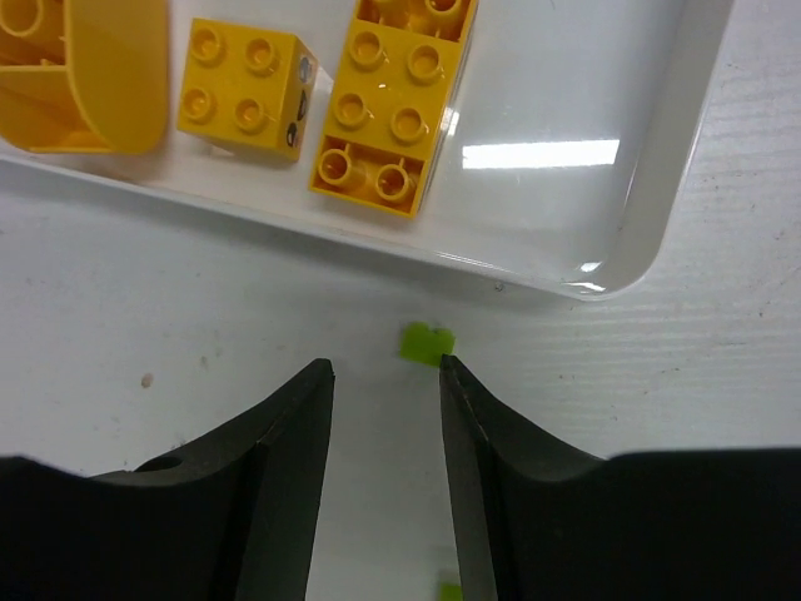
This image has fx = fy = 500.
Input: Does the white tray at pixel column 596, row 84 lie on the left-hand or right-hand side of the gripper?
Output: Right
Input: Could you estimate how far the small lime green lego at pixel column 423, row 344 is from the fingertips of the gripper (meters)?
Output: 0.015 metres
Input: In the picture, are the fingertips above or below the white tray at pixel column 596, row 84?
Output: Below
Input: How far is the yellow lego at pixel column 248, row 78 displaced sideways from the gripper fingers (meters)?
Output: 0.037 metres left
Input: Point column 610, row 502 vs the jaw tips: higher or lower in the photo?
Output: Lower
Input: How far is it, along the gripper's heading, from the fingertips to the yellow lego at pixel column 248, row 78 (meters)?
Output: 0.055 metres
